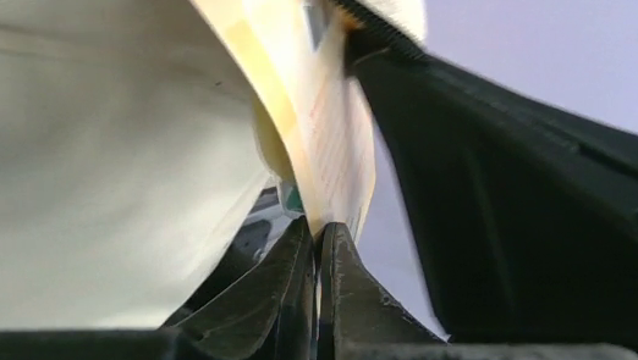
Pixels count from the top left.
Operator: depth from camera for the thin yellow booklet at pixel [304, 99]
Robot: 121 mm from the camera.
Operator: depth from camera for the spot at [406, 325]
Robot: 82 mm from the camera.
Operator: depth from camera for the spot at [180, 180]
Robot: 212 mm from the camera.
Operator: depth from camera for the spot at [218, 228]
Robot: 254 mm from the camera.
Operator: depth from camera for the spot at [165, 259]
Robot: 228 mm from the camera.
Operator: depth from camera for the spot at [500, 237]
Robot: 134 mm from the camera.
